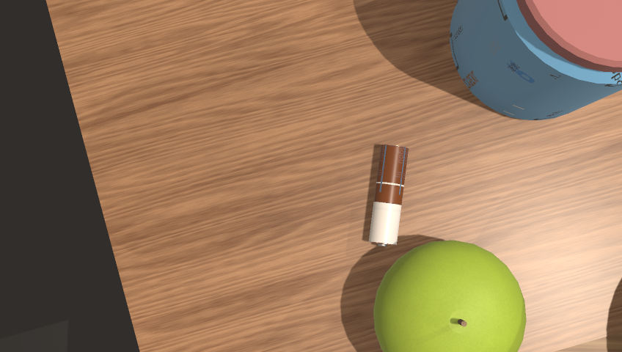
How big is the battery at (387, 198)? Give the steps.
Actual size ≈ 5.1 cm
Edge pixels: (382, 246), (394, 145)
Size in the image = √((394 - 382)² + (246 - 145)²) = 102 px
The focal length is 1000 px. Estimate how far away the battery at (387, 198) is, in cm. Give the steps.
Depth = focal length · actual size / size in the image = 1000 · 5.1 / 102 = 50.0 cm
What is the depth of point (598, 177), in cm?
51.8
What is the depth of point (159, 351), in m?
0.510
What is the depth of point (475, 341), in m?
0.447
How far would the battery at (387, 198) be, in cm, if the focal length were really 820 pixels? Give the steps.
Depth = focal length · actual size / size in the image = 820 · 5.1 / 102 = 41.0 cm
